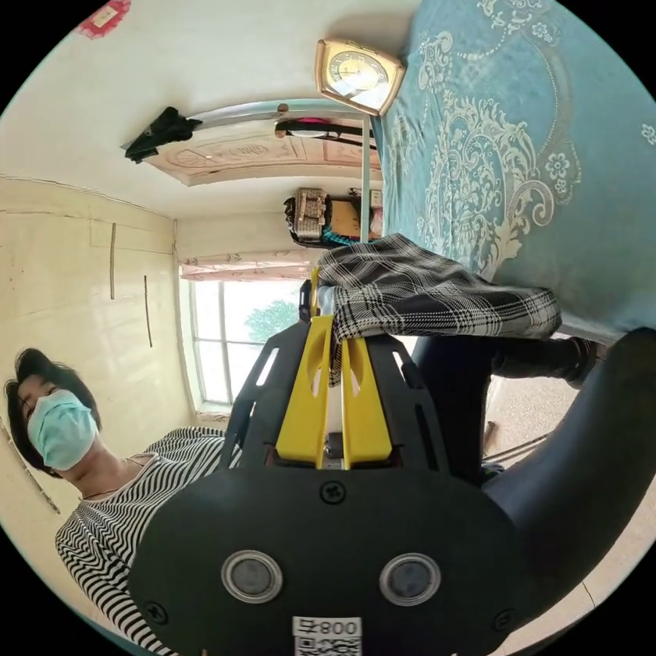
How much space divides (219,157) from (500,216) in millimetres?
2228

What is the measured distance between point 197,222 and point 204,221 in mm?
142

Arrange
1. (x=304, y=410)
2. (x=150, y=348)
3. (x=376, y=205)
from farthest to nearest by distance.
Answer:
(x=150, y=348), (x=376, y=205), (x=304, y=410)

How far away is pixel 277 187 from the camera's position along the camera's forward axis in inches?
86.69

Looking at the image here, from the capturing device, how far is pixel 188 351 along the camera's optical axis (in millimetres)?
3631

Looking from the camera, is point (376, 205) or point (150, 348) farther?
point (150, 348)

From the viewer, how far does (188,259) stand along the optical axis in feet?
10.411

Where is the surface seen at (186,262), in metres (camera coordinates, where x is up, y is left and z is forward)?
(1.082, 2.388, 3.167)

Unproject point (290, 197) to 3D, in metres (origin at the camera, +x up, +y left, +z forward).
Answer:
(1.540, 0.450, 2.332)

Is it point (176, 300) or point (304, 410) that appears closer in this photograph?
point (304, 410)

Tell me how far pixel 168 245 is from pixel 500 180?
4170 mm

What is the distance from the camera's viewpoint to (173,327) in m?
3.357

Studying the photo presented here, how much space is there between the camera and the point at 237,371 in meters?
3.899

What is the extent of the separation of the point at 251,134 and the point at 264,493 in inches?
72.89

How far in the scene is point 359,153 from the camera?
60.38 inches

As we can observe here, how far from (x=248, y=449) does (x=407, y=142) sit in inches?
38.10

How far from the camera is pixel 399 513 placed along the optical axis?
0.040m

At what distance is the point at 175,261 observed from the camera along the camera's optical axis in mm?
3174

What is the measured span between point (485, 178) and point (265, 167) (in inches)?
90.87

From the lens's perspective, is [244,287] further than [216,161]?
Yes

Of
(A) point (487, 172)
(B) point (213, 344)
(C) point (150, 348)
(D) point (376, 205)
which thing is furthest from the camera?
(B) point (213, 344)

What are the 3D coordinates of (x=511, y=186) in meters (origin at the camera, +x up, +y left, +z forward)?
(0.218, -0.281, 0.221)

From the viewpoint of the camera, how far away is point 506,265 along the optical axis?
264mm
